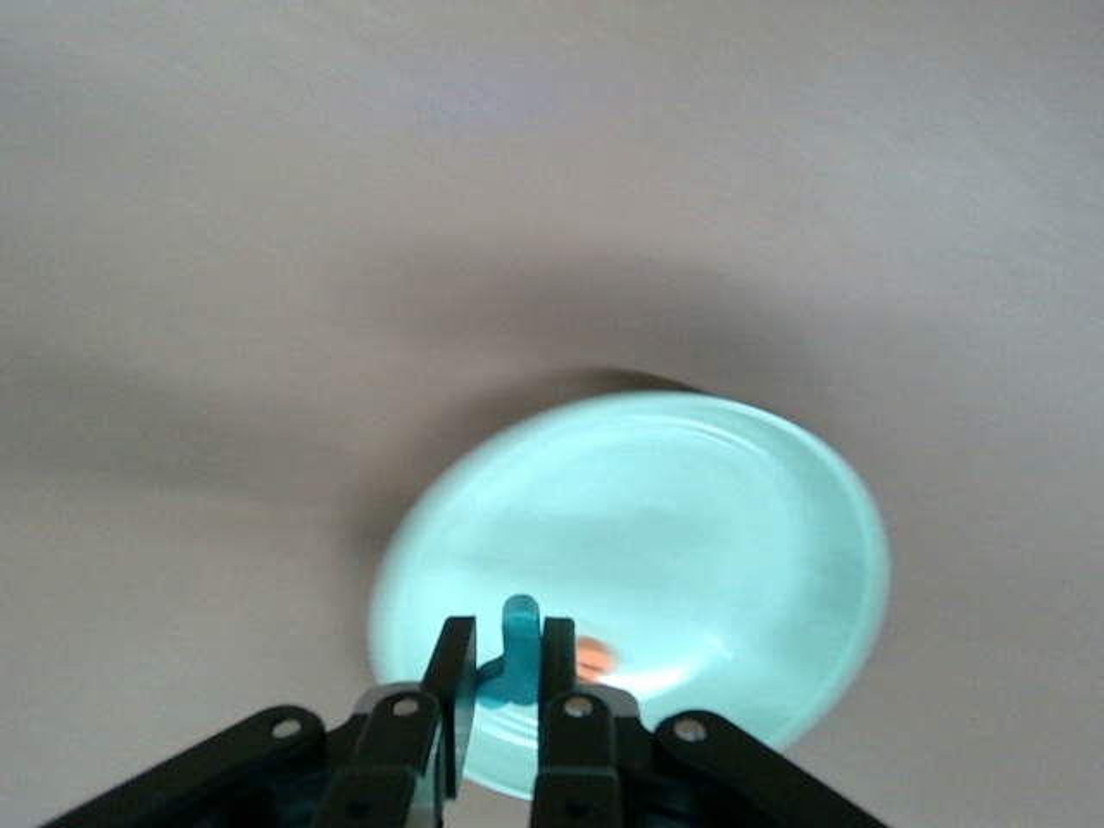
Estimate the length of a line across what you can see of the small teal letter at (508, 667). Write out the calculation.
Actual size: about 2.3 cm
Endpoints: (508, 599), (508, 704)
Size in pixels = 704 - 599 = 105 px
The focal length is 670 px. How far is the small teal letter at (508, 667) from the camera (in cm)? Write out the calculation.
Distance from the camera = focal length * actual size / size in pixels = 670 * 2.3 / 105 = 14.7 cm
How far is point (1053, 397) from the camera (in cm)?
27.5
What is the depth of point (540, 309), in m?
0.233
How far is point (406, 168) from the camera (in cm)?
21.0
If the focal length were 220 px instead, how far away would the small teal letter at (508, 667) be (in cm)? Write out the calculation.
Distance from the camera = focal length * actual size / size in pixels = 220 * 2.3 / 105 = 4.8 cm
